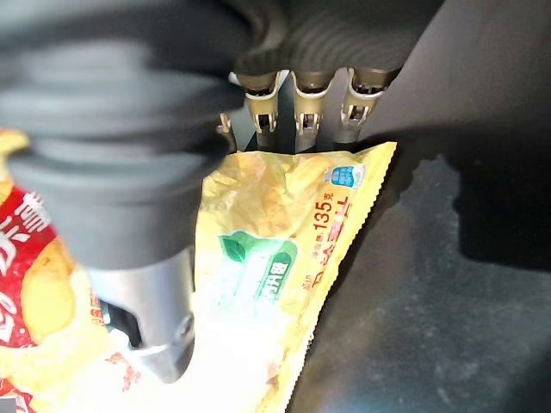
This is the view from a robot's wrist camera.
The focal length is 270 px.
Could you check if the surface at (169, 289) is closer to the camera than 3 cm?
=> No
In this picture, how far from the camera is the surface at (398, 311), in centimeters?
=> 12.2
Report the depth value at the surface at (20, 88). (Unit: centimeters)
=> 3.9
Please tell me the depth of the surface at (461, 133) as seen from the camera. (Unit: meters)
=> 0.111
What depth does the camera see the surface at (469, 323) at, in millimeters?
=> 99
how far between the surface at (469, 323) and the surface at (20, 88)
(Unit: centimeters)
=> 13.8
